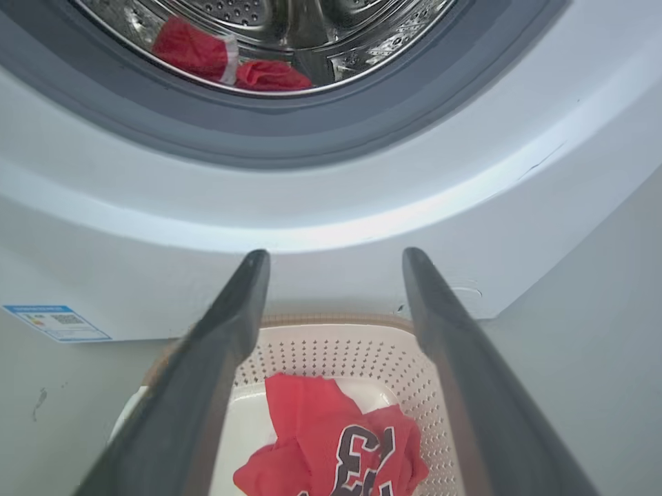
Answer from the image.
In this photo, of the point at (298, 182) and the point at (100, 346), the more distant one is the point at (100, 346).
The camera depth at the point at (422, 472) is 14 inches.
The point at (639, 378) has a depth from the camera of 19 inches.
From the camera's viewpoint, the closer of the point at (52, 229) and the point at (558, 322) is the point at (52, 229).
The distance between the camera and the point at (365, 106) comes out to 9 inches.
